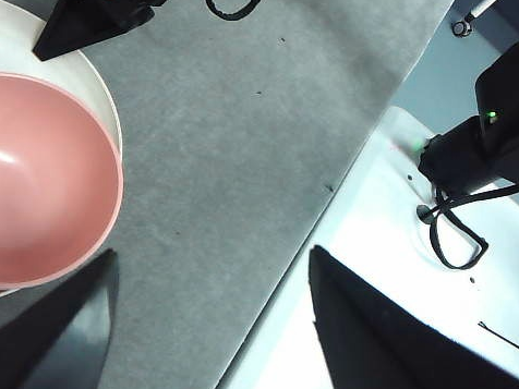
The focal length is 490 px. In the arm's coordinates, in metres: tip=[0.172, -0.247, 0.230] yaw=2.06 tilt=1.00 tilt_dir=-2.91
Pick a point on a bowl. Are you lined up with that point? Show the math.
Bowl: pixel (0, 180)
Going straight down, the gripper lands at: (82, 387)
Error right in the picture ≈ -0.068 m
Error up in the picture ≈ 0.108 m
Picture right, in the arm's axes = (cos(yaw), sin(yaw)) = (cos(2.06), sin(2.06)) = (-0.470, 0.883)
Picture up, in the arm's axes = (-sin(yaw), cos(yaw)) = (-0.883, -0.470)
Move = error right × picture right + error up × picture up = -0.068 × (-0.470, 0.883) + 0.108 × (-0.883, -0.470) = (-0.063, -0.111) m
Target = tip + move = (0.172, -0.247) + (-0.063, -0.111) = (0.109, -0.358) m
Distance to move = √((-0.063)² + (-0.111)²) = 0.128 m
Lined up (within 0.02 m)? 0.128 ≥ 0.02, so no
